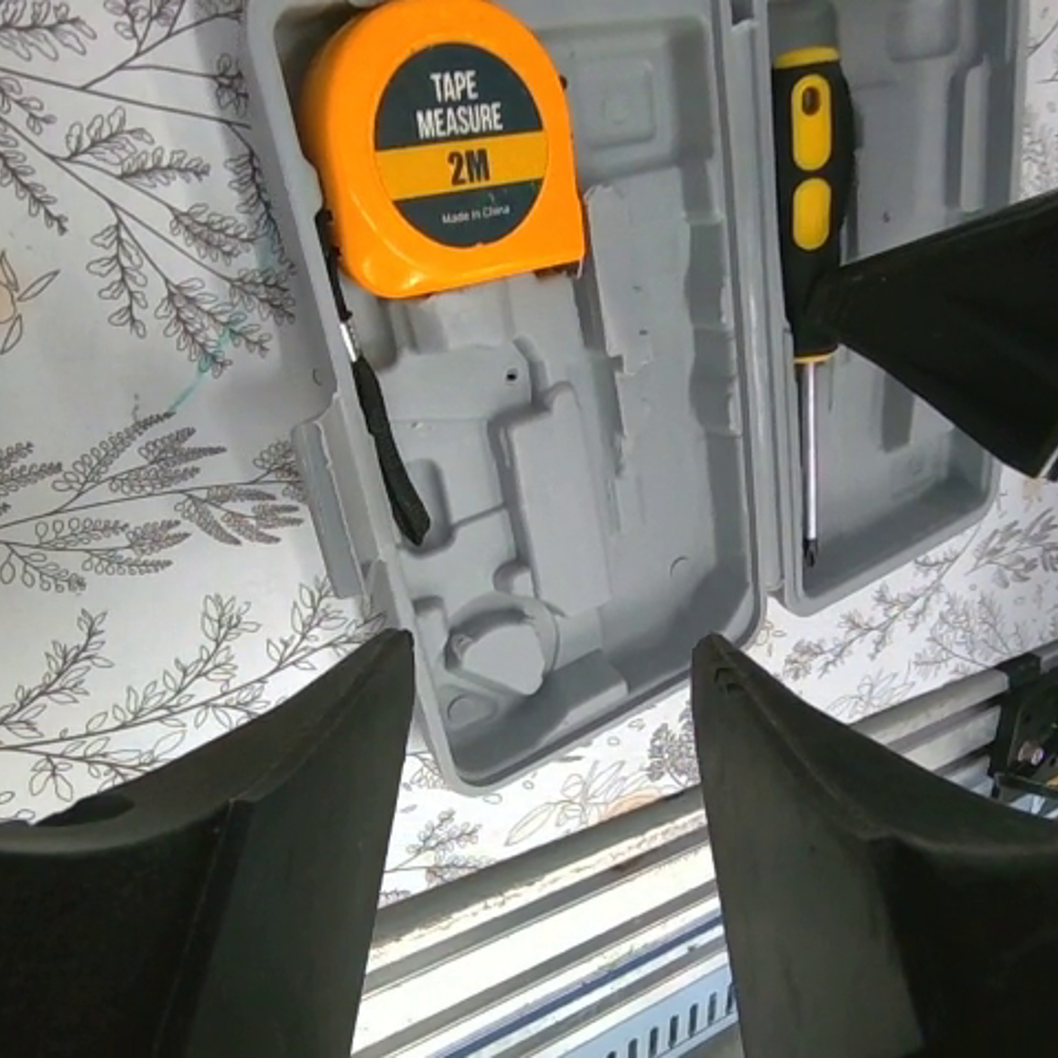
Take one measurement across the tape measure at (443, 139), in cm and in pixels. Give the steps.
True size: about 5.7 cm
Endpoints: (316, 165), (567, 115)
Apparent size = sqrt((567 - 316)^2 + (165 - 115)^2) = 256 px
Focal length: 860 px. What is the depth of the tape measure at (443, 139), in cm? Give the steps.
Depth = focal length * true size / apparent size = 860 * 5.7 / 256 = 19.1 cm
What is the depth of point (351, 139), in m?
0.170
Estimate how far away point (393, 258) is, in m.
0.182
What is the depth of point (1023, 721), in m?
0.449
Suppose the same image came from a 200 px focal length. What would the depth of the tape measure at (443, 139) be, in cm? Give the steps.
Depth = focal length * true size / apparent size = 200 * 5.7 / 256 = 4.5 cm
